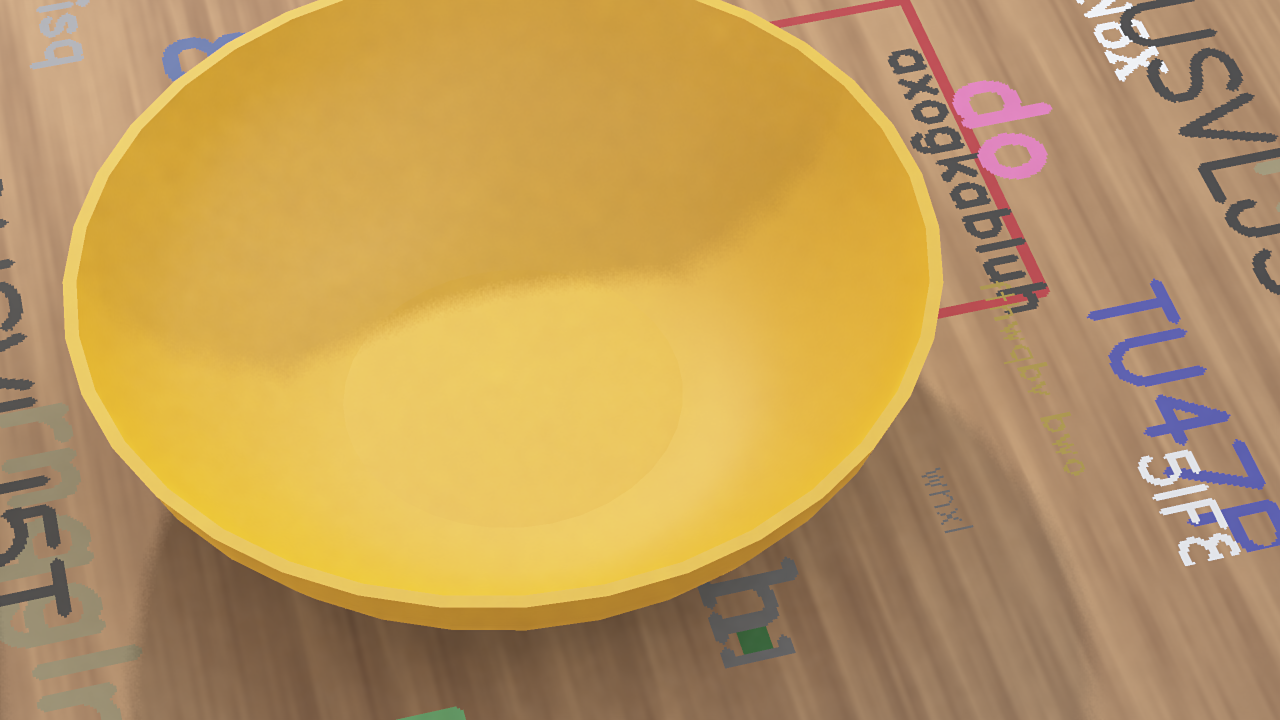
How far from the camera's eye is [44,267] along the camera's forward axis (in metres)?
0.712

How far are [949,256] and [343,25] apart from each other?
157 mm

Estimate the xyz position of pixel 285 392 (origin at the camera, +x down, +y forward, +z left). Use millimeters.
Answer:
(8, 677, 83)

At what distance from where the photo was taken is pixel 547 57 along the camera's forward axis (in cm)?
71.2

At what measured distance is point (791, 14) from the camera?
2.522ft

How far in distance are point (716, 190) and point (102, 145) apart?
0.526 ft

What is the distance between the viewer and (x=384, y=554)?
0.643 m

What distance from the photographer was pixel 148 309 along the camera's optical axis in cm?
66.3

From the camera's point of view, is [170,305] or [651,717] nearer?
[651,717]

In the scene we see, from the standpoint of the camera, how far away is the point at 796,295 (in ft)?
2.235

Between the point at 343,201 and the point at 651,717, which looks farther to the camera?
the point at 343,201

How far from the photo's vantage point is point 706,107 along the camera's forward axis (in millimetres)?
704

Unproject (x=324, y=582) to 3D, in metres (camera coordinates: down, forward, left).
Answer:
(0.045, 0.583, 0.063)

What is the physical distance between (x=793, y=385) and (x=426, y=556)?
0.093 metres

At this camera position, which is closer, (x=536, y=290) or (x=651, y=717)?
(x=651, y=717)

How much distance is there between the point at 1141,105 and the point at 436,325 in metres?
0.193

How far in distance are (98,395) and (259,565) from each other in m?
0.057

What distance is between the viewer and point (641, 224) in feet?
2.319

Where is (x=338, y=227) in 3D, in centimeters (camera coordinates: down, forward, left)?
(-3.2, 70.3, 7.3)

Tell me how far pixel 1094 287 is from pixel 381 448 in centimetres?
17.7

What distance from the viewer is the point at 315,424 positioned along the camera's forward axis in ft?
2.202
